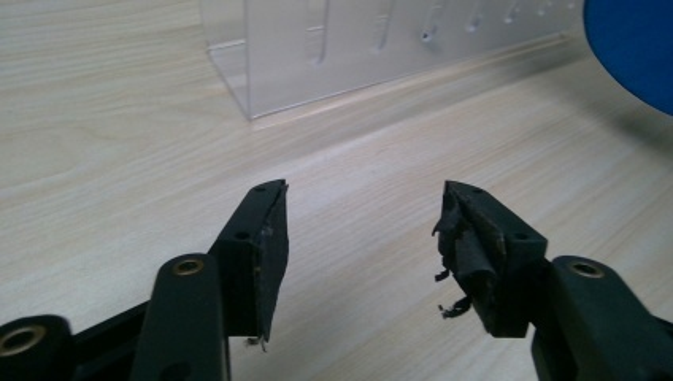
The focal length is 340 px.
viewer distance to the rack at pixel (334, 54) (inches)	7
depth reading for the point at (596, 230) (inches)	7
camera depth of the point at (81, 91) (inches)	7
